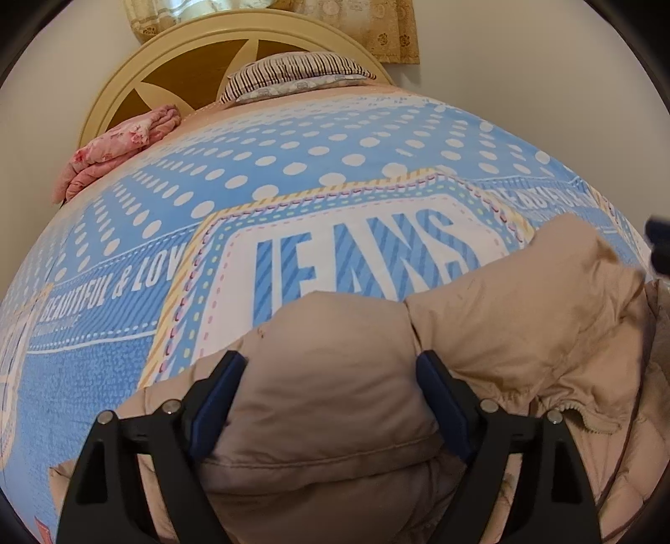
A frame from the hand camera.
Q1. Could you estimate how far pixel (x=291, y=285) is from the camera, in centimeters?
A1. 17.8 centimeters

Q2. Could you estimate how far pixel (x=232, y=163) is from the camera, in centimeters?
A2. 33.6 centimeters

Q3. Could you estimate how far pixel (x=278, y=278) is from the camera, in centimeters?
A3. 18.3 centimeters

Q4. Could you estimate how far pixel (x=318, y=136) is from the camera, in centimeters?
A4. 37.1 centimeters

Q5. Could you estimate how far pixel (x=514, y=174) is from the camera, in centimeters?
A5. 26.1 centimeters

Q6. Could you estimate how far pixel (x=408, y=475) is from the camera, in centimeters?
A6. 8.0 centimeters

